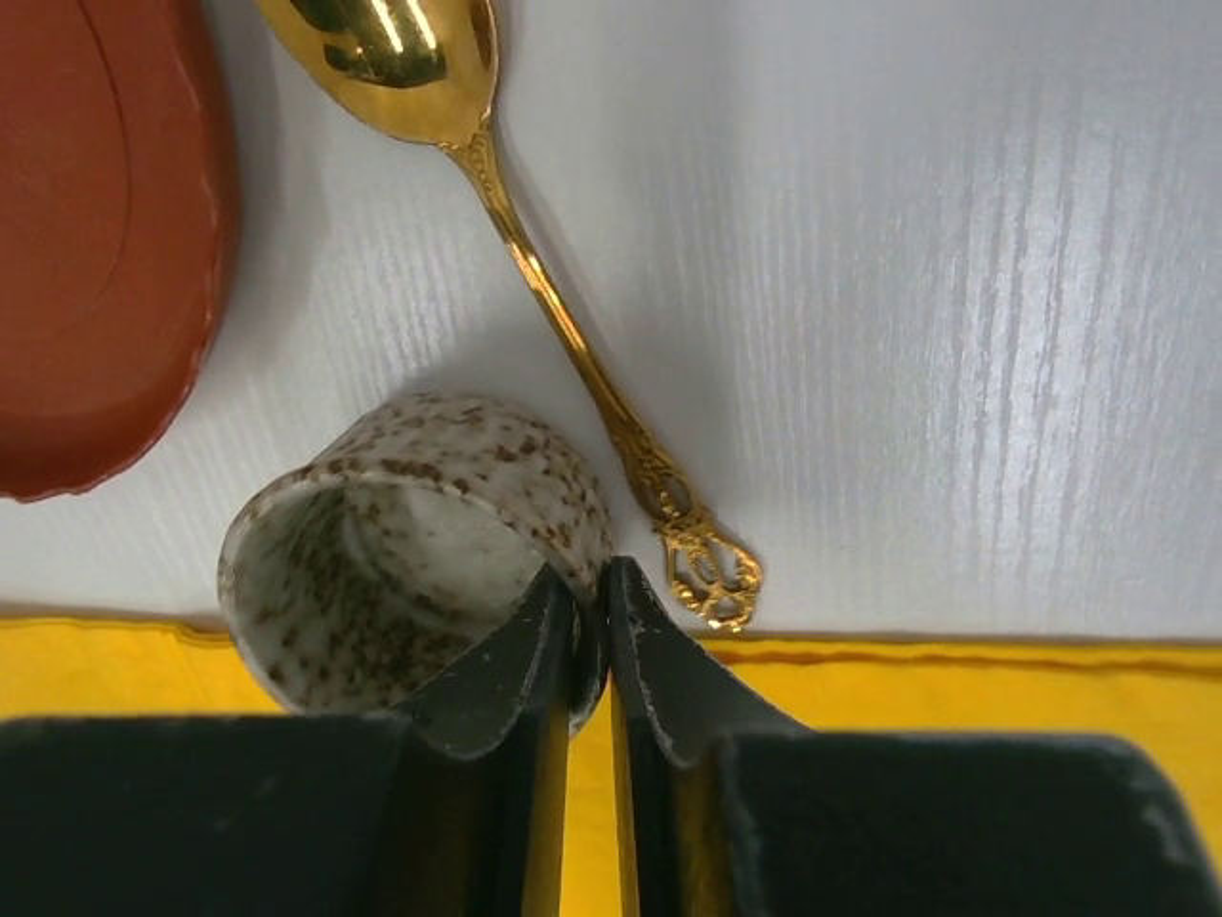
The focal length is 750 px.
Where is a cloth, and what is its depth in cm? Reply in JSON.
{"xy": [1152, 696], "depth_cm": 14.9}
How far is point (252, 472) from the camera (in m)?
0.176
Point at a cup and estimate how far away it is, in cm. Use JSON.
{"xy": [379, 558], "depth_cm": 16.9}
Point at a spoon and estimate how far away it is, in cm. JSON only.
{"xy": [409, 65], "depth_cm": 11.1}
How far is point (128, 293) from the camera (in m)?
0.157
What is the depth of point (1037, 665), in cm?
15.2
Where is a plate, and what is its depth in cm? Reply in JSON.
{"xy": [117, 134], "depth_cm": 14.1}
